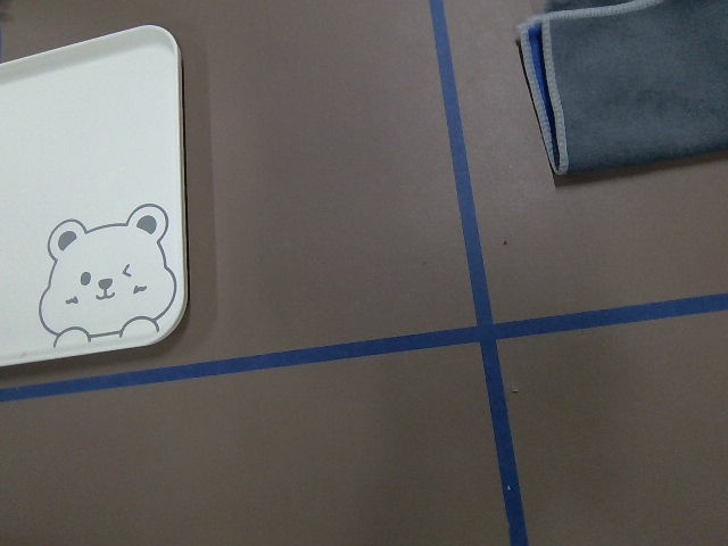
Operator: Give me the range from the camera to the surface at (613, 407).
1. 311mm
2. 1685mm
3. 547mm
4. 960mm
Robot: 1
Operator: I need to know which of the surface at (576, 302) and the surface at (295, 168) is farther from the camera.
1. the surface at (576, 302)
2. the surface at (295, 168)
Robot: 2
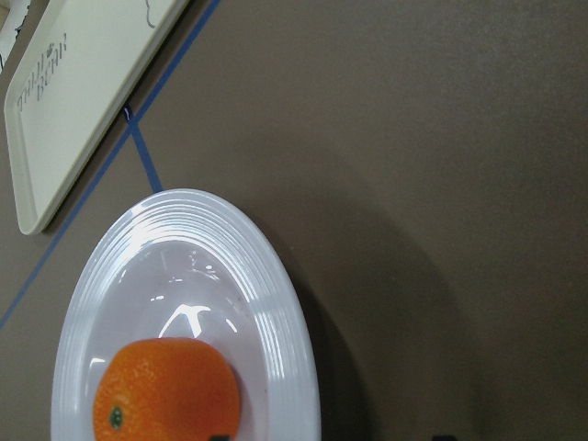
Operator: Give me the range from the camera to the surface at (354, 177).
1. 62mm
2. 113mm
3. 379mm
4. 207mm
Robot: 4
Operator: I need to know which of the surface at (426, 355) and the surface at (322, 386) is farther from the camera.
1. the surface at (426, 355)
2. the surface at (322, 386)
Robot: 2
